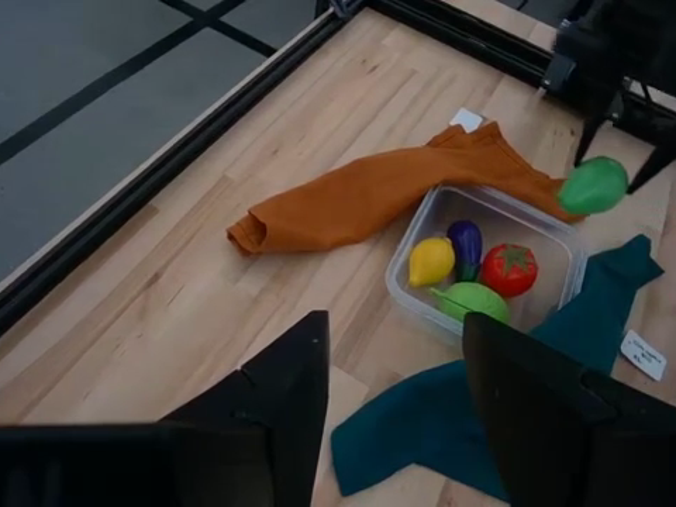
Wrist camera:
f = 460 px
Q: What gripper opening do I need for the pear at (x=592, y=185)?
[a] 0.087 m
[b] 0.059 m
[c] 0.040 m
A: [b]
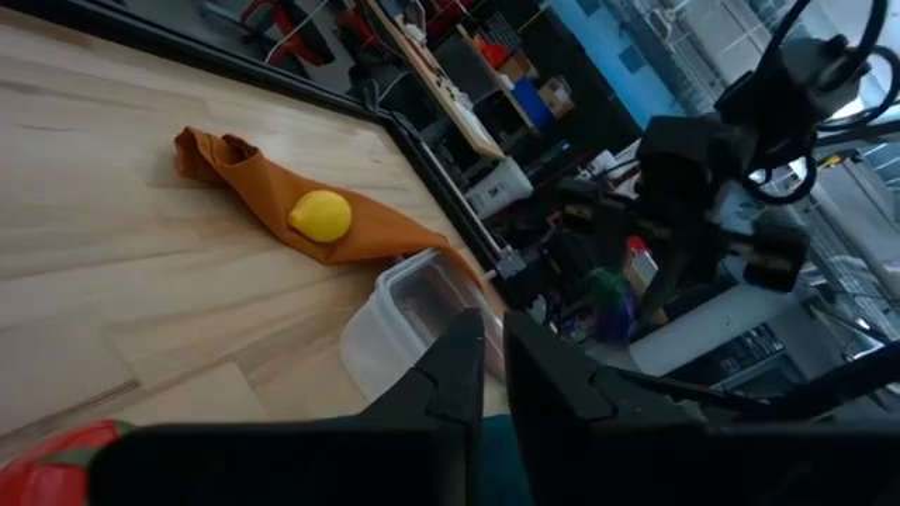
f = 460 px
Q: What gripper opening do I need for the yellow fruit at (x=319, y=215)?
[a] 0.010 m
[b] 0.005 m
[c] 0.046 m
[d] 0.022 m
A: [c]
